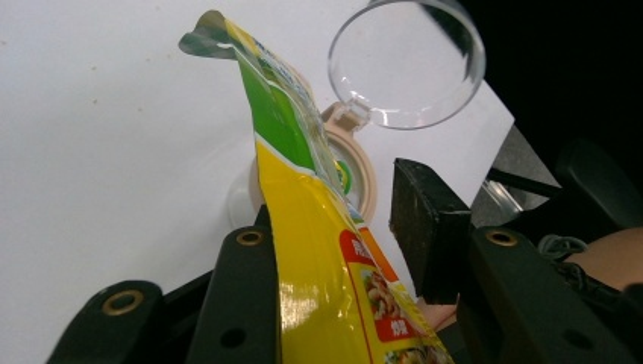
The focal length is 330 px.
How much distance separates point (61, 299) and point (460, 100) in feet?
0.867

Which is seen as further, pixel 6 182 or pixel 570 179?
pixel 570 179

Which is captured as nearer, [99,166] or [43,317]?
[43,317]

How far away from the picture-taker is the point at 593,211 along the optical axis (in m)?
0.384

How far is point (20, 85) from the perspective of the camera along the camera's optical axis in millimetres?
219

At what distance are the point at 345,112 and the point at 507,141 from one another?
1.503 m

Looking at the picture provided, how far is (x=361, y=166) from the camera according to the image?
21.5cm

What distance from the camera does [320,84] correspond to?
33.0cm

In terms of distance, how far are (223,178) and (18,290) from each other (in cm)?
14.1

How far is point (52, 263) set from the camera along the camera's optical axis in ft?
0.670

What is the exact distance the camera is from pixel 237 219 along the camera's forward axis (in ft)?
0.856

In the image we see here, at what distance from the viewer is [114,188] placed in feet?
0.751

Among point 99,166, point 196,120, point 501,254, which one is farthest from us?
point 196,120

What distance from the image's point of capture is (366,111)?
0.668 feet

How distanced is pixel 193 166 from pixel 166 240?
0.195 feet

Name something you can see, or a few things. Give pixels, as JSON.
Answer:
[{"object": "open-lidded jar", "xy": [345, 163]}]

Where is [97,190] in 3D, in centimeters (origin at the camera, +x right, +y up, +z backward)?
(-15.4, -0.5, -22.4)

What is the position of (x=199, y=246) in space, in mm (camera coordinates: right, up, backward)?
(-91, -48, -244)
